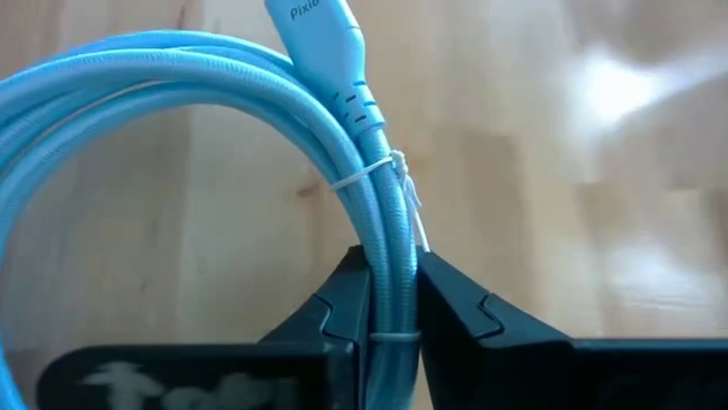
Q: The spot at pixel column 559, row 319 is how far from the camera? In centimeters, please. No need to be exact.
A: 14 cm or so.
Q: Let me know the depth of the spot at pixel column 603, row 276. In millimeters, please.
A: It's about 150 mm away.
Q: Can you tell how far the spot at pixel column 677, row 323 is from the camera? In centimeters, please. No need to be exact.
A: 15 cm.
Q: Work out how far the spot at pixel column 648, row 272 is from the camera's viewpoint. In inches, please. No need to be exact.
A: I'd say 6 in.
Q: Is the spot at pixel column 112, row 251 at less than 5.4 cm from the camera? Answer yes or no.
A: No.
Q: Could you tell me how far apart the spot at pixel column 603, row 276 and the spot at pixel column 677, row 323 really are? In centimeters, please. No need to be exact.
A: 4 cm or so.
